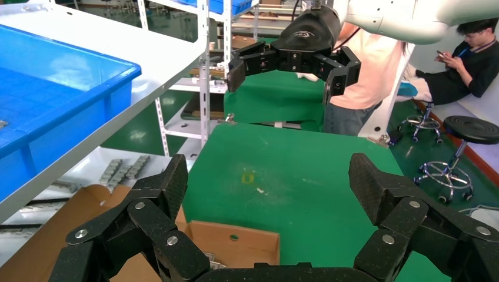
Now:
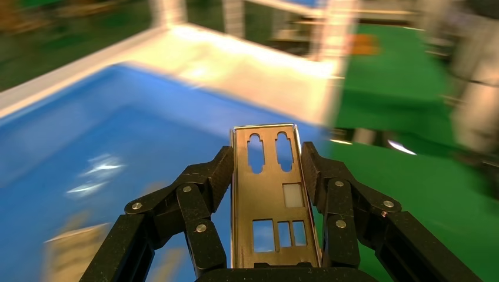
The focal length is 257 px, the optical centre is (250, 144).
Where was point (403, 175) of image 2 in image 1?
[280, 144]
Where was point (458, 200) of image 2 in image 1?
[322, 158]
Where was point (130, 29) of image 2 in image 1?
hidden
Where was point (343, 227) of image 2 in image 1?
on the gripper
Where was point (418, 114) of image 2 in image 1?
[313, 105]
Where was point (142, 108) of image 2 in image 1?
out of view
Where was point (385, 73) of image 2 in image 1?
[286, 72]
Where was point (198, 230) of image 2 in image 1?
on the gripper
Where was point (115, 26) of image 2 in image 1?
hidden
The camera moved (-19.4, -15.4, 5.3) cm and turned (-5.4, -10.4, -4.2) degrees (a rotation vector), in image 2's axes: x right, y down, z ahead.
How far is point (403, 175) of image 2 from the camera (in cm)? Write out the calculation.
Same point in image 1: (280, 144)
Lens distortion: small
Corrected for the turn = (280, 144) rotated by (5.4, 10.4, 4.2) degrees = (330, 123)
Disparity in x = 330 − 403 = -73 px
Pixels from centre = 330 − 250 = 80 px
Depth = (focal length × move right − pixels from centre × move ahead) / disparity = (257 × (-19.4) − 80 × 5.3) / (-73) = (-4985.8 − 424) / (-73) = -5409.8 / (-73) = 74.1 cm
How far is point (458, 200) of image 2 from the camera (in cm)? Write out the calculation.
Same point in image 1: (322, 158)
Lens distortion: small
Corrected for the turn = (322, 158) rotated by (5.4, 10.4, 4.2) degrees = (375, 141)
Disparity in x = 375 − 458 = -83 px
Pixels from centre = 375 − 250 = 125 px
Depth = (focal length × move right − pixels from centre × move ahead) / disparity = (257 × (-19.4) − 125 × 5.3) / (-83) = (-4985.8 − 662.5) / (-83) = -5648.3 / (-83) = 68.1 cm
